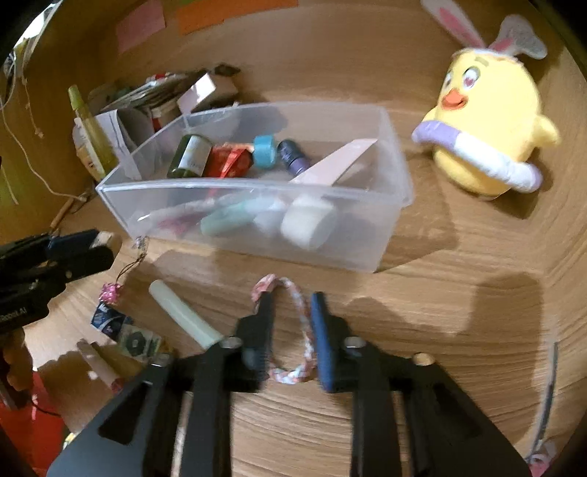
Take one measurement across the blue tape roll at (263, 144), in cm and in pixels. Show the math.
Actual span ≈ 2.5 cm
Edge pixels: (253, 151), (276, 152)
Span in the image = √((276 − 253)² + (152 − 151)²) = 23 px
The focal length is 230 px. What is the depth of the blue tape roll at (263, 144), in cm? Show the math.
Distance from the camera = focal length × actual span ÷ span in the image = 230 × 2.5 ÷ 23 = 25.0 cm
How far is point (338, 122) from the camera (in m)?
0.219
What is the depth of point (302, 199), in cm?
12.0
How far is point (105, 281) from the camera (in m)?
0.182
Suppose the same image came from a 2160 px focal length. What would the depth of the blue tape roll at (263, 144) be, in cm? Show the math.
Distance from the camera = focal length × actual span ÷ span in the image = 2160 × 2.5 ÷ 23 = 234.8 cm
